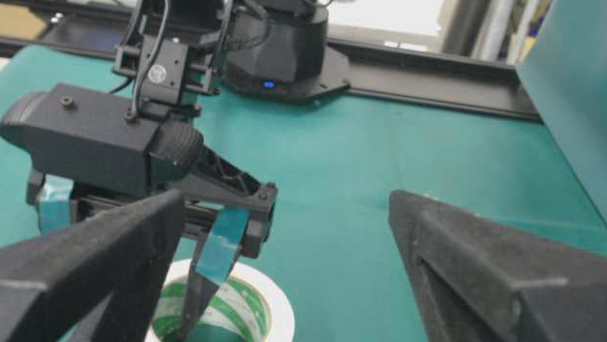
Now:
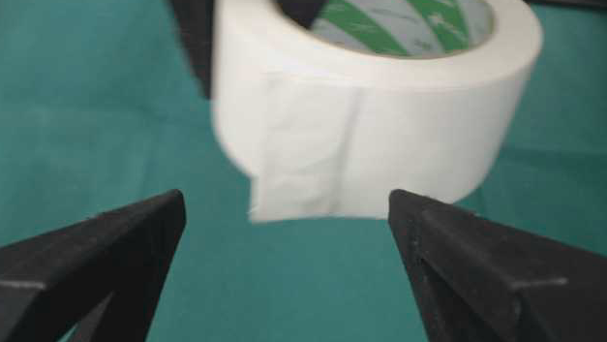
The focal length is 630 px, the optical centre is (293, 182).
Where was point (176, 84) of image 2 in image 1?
hidden
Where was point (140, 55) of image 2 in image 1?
hidden
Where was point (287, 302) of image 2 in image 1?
hidden
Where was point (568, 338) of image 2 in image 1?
on the gripper
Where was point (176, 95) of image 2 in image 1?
hidden
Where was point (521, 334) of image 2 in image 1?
on the gripper
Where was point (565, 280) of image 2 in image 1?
on the gripper
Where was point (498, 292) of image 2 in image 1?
on the gripper
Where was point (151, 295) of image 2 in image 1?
on the gripper
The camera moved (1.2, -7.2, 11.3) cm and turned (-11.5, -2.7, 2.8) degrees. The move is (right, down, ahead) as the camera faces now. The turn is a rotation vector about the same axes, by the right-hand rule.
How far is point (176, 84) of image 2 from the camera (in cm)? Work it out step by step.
Same point in image 1: hidden, so can't triangulate
Estimated depth ≈ 56.9 cm
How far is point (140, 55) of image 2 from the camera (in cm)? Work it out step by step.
Same point in image 1: hidden, so can't triangulate
Estimated depth ≈ 59.6 cm
